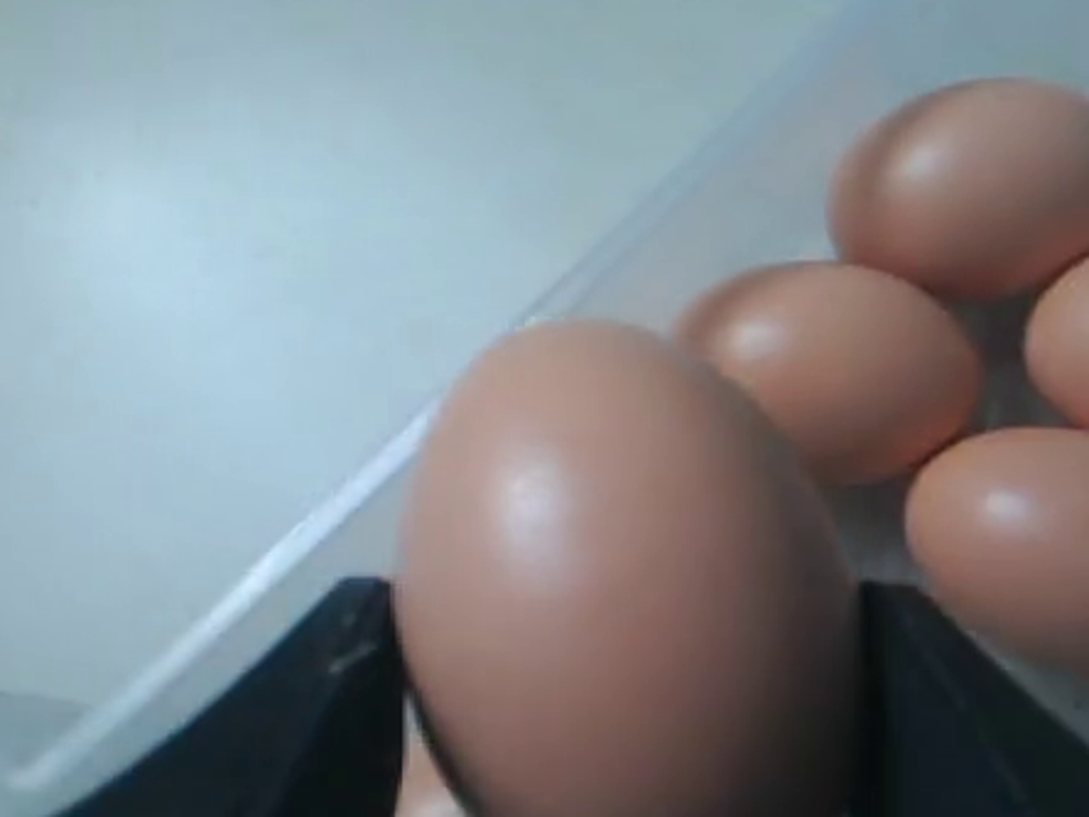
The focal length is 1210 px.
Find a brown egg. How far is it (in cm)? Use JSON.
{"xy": [629, 604], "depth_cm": 9.6}
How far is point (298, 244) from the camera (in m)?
0.295
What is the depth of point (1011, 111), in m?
0.223
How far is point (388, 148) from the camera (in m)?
0.301
